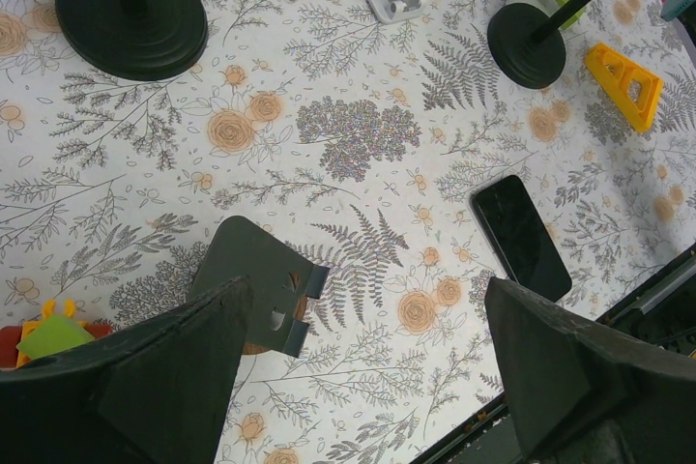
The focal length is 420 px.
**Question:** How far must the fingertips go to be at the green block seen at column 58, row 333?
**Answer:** 21.7cm.

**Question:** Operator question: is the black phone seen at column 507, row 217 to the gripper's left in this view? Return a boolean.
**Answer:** False

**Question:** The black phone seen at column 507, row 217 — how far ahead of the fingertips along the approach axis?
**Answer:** 22.5cm.

